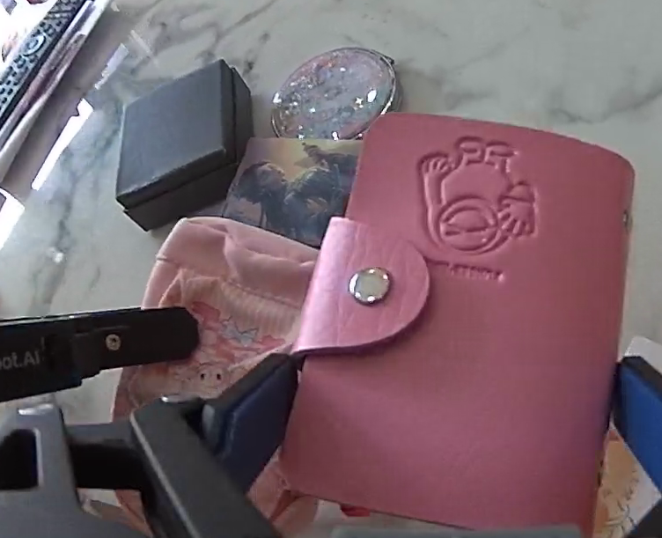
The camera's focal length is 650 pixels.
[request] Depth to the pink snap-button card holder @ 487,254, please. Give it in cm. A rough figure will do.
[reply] 11 centimeters
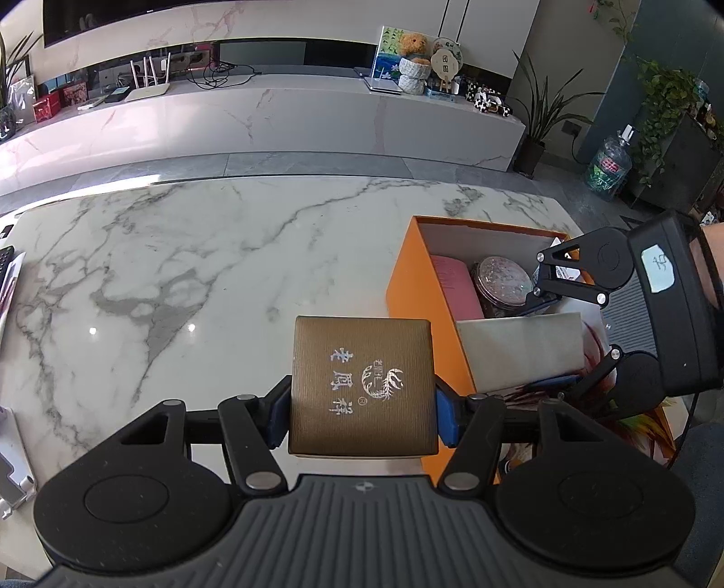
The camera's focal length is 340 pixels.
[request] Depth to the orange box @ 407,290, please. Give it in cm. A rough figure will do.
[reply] 32 centimeters
